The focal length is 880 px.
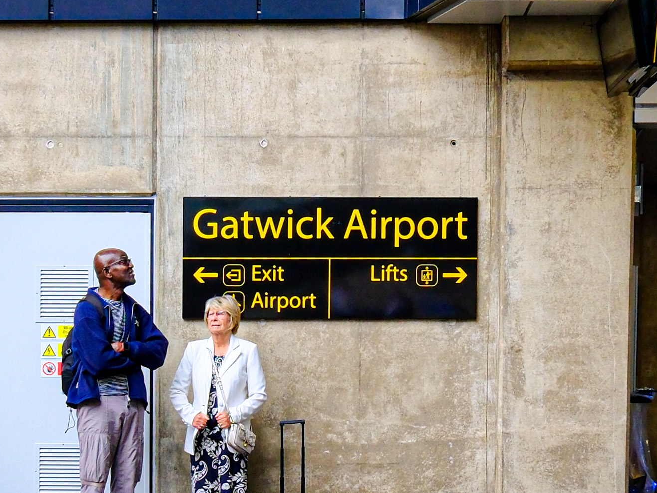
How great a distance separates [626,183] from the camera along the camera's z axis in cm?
650

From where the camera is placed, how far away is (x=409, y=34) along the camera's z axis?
6625mm

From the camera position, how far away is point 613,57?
6.20 metres

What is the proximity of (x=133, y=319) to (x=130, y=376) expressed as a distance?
0.40m

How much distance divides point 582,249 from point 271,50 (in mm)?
2738

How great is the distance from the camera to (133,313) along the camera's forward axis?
6.10 meters

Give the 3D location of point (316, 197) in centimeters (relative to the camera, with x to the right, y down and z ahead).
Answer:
(-9, -37, 659)

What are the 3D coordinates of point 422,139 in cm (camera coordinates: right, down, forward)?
(70, -80, 660)

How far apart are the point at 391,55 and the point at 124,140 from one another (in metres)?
2.08

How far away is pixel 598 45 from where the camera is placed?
252 inches

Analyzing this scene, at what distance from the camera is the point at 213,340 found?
20.5 feet

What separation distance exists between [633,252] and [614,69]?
2.56 metres

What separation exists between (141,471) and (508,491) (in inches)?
106

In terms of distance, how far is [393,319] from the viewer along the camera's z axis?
6.57 m

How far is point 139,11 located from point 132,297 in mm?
2101

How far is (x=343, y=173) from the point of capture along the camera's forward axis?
6601 mm

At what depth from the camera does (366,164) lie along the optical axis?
260 inches

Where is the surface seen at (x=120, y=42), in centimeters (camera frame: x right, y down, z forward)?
(-154, -151, 663)
